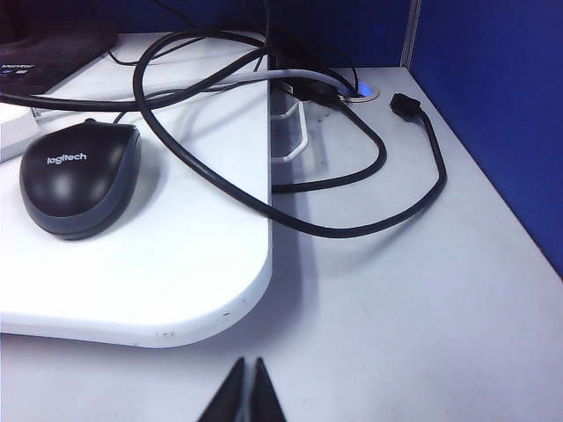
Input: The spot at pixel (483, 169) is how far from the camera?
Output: 38.2 cm
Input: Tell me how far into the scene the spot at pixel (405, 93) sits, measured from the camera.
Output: 52.7 cm
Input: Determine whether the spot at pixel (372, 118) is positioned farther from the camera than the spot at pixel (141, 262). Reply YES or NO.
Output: YES
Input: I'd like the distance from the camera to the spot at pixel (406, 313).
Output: 25.2 cm
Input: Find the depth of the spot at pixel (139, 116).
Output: 33.6 cm
